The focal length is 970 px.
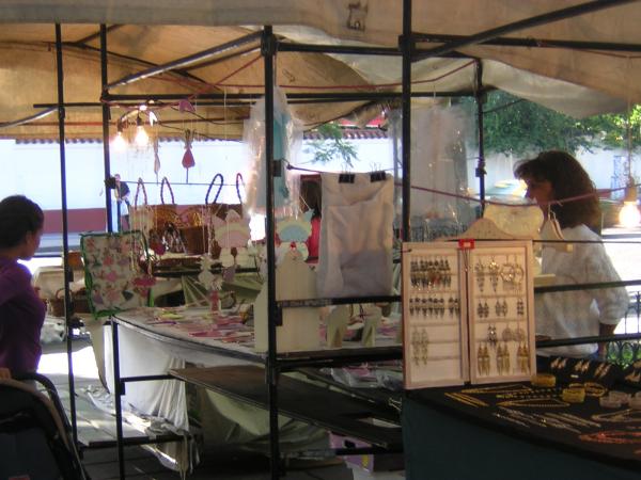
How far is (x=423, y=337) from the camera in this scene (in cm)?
300

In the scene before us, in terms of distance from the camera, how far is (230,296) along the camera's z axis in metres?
6.12

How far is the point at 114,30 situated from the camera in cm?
724

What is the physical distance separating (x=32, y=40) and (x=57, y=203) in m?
16.2

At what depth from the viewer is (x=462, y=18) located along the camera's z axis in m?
3.37

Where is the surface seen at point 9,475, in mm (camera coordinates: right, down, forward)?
(-980, 741, 3053)

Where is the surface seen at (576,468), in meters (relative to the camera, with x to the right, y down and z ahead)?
(0.61, 0.55, 2.32)

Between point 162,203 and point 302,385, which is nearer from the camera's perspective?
point 302,385

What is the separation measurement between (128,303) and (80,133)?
148 inches

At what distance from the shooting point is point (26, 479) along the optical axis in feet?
10.1

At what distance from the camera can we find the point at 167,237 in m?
7.06

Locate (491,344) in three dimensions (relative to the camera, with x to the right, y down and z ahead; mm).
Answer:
(541, 329, 3064)

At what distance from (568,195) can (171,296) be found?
12.3 ft

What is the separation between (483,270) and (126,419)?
4.07 metres

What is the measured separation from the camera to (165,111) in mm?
8344

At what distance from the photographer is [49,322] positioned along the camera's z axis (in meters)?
11.4

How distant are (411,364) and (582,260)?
1.22m

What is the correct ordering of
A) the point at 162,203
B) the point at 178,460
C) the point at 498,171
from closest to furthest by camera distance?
the point at 178,460 < the point at 162,203 < the point at 498,171

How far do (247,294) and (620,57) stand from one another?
340 cm

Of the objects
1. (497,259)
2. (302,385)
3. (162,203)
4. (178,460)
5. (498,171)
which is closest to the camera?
(497,259)

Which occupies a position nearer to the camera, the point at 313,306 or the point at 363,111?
the point at 313,306

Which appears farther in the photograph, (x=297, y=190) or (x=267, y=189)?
(x=297, y=190)

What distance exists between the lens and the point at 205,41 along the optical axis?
7.03m
